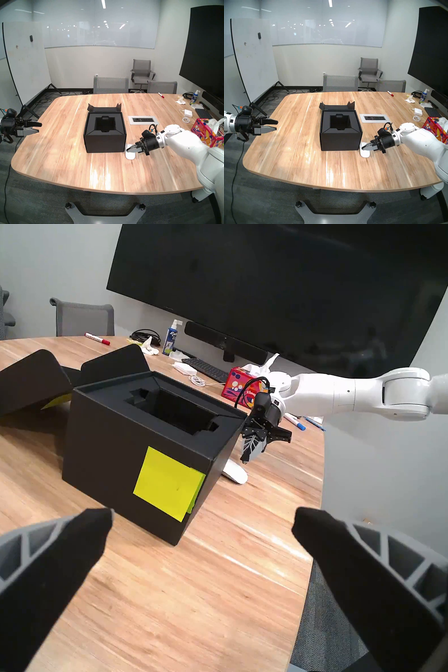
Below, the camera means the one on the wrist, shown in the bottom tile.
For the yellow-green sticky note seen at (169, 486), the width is 3.2 inches.
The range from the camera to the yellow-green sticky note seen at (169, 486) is 13.7 inches.
